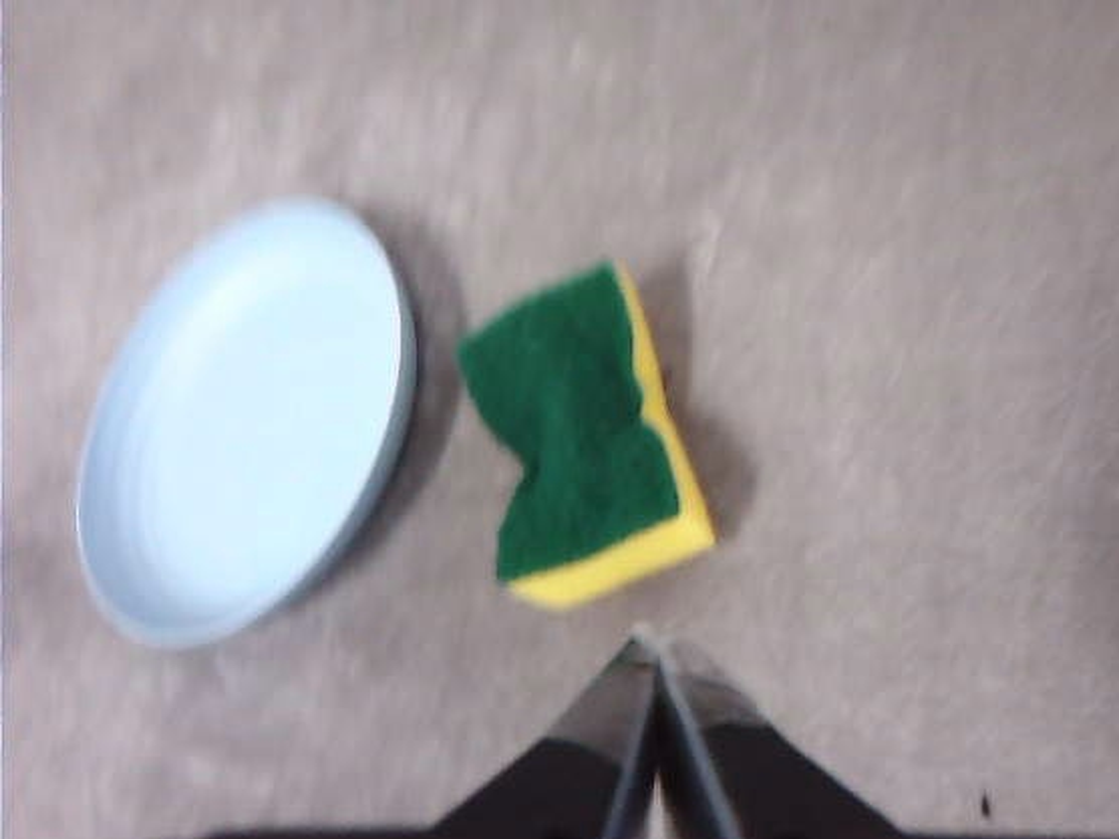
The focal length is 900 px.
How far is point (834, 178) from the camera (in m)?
0.307
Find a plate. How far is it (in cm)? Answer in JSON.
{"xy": [248, 427], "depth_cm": 41.3}
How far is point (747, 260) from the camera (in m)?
0.314
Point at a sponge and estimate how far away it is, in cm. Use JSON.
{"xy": [606, 512], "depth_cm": 26.9}
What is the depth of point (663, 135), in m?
0.349
